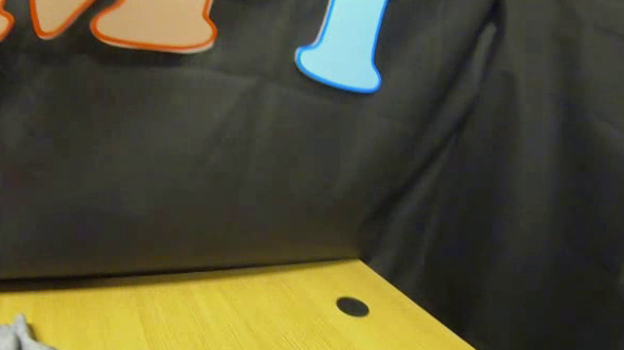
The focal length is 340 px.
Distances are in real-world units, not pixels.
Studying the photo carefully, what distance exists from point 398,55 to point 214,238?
383 mm

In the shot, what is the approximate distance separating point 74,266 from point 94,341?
0.114 m

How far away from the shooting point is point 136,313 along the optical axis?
29.6cm

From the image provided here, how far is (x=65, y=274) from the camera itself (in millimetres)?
300

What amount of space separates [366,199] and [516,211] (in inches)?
11.63

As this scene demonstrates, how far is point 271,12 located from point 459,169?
47.7 centimetres

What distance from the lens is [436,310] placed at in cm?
62.7

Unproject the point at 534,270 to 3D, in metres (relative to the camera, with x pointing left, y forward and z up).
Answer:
(-0.420, 0.510, -0.173)

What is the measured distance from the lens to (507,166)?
56.7 cm

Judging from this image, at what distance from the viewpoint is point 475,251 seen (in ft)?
1.937

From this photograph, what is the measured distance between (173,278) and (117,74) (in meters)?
0.286

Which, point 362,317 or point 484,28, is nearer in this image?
point 362,317

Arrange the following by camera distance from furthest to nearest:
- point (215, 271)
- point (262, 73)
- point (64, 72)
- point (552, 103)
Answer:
point (552, 103), point (215, 271), point (262, 73), point (64, 72)

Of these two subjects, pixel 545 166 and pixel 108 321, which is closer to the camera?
pixel 108 321

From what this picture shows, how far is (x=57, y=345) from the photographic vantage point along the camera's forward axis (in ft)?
0.688

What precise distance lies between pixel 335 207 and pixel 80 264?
0.355m

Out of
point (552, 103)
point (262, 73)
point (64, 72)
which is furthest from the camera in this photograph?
point (552, 103)

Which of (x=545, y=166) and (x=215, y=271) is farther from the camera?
(x=545, y=166)

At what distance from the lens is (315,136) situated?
42.3 centimetres

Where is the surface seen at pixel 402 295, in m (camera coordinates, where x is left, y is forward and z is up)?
(-0.151, 0.502, -0.217)

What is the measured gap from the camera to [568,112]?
49.6 centimetres

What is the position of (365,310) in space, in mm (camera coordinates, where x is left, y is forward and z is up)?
(-78, 433, -213)

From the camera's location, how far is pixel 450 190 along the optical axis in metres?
0.634
